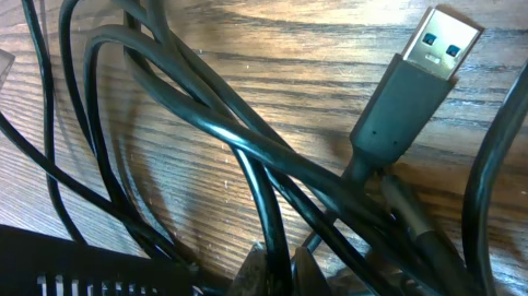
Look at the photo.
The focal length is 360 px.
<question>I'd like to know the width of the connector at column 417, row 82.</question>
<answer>The connector at column 417, row 82: about 1.6 centimetres.</answer>
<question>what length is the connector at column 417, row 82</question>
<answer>4.3 centimetres.</answer>
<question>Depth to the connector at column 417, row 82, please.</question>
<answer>It's roughly 8.8 centimetres from the lens.</answer>
